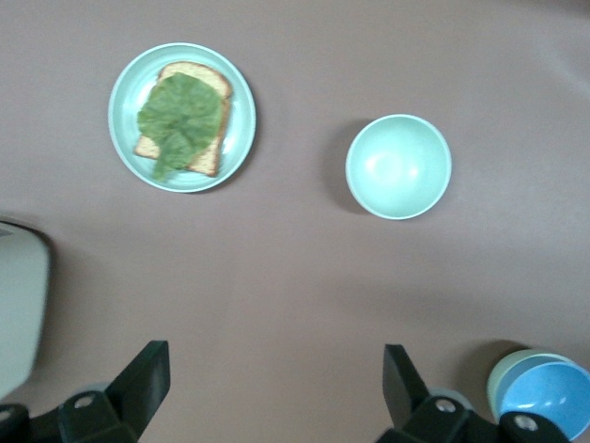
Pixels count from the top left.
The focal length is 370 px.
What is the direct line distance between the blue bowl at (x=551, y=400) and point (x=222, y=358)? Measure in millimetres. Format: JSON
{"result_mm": 496}

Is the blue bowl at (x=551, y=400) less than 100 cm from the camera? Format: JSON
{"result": true}

